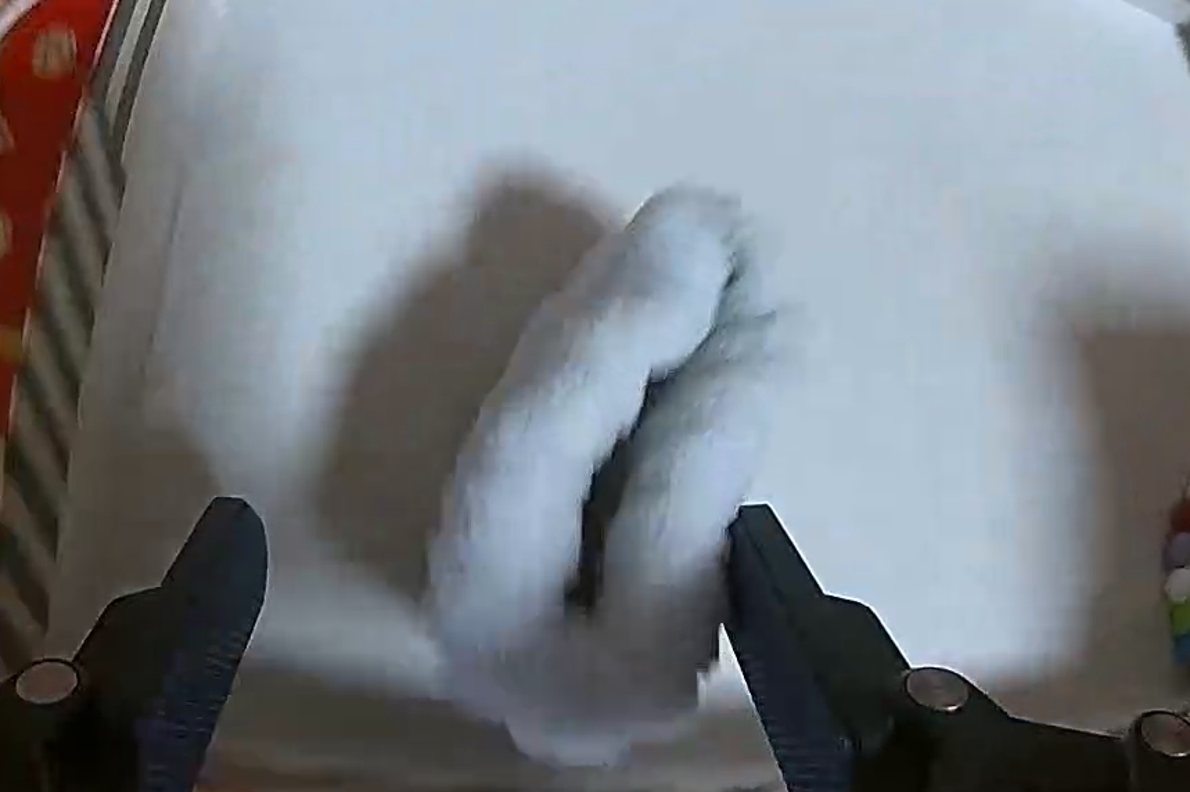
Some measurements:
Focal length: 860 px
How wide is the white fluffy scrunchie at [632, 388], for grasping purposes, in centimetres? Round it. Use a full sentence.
A gripper closing on the white fluffy scrunchie at [632, 388] needs an opening of about 4cm.
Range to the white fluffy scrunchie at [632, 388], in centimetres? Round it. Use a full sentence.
The depth of the white fluffy scrunchie at [632, 388] is 11cm.
